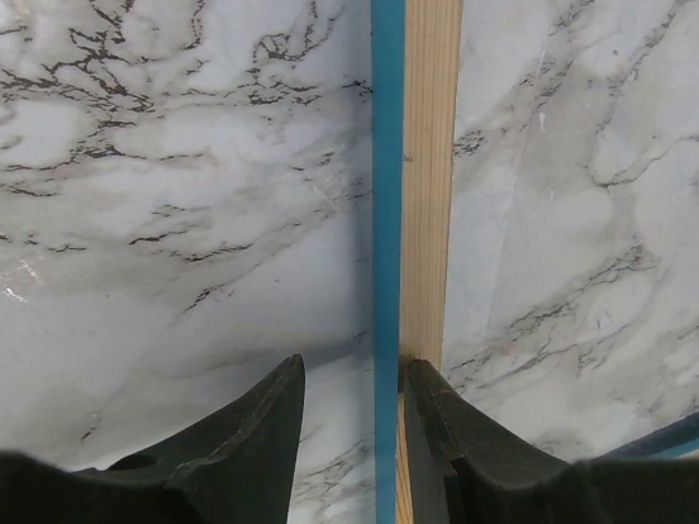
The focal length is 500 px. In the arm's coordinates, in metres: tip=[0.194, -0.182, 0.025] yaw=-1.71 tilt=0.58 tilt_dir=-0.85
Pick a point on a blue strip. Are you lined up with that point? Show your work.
Blue strip: pixel (381, 127)
Where the gripper would land: (339, 348)
Offset right in the image ≈ 0.012 m
Offset up in the image ≈ 0.068 m
Image right, in the arm's axes = (cos(yaw), sin(yaw)) = (cos(-1.71), sin(-1.71)) = (-0.139, -0.990)
Image up, in the arm's axes = (-sin(yaw), cos(yaw)) = (0.990, -0.139)
Move = offset right × image right + offset up × image up = 0.012 × (-0.139, -0.990) + 0.068 × (0.990, -0.139) = (0.066, -0.021) m
Target = tip + move = (0.194, -0.182) + (0.066, -0.021) = (0.260, -0.203) m
Distance to move = √(0.066² + (-0.021)²) = 0.069 m
Lined up (within 0.02 m)? 0.069 ≥ 0.02, so no
